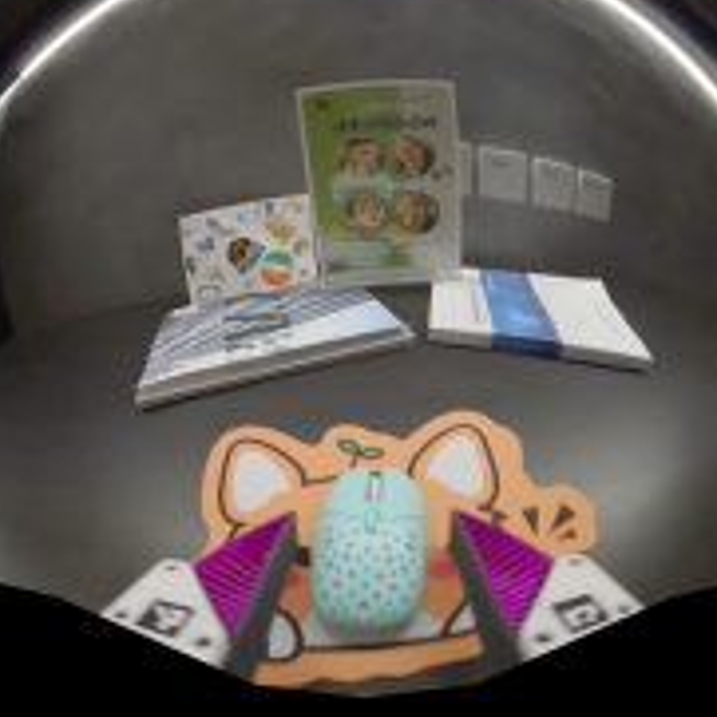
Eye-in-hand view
(1) Distance from the spot at pixel x=386, y=104 to the spot at pixel x=398, y=370 in cm? Roughly is fine.
Solution: approx 36 centimetres
(2) Distance from the spot at pixel x=271, y=433 to the spot at pixel x=639, y=481 in cm? Roughly is fine.
Solution: approx 32 centimetres
(3) Distance from the spot at pixel x=207, y=402 to the spot at pixel x=112, y=386 in cm? Roughly is fine.
Solution: approx 16 centimetres
(4) How far is the spot at pixel x=112, y=386 from where the picture was taken in cm? Roughly is fine.
Solution: Its depth is about 35 centimetres.
(5) In terms of distance from the camera, by what margin does the spot at pixel x=207, y=402 exceed the spot at pixel x=271, y=433 in cm? Roughly is fine.
Solution: It's 4 centimetres farther away.
(6) Who is nearer to the camera, the spot at pixel x=386, y=104 or the spot at pixel x=509, y=417?
Solution: The spot at pixel x=509, y=417.
(7) Report the depth value at the spot at pixel x=639, y=481. Use cm. Roughly is fine.
Solution: 20 centimetres or so.
(8) Guess how far the spot at pixel x=398, y=370 is from the lens. Use cm. Roughly is fine.
Solution: The spot at pixel x=398, y=370 sits about 35 centimetres away.
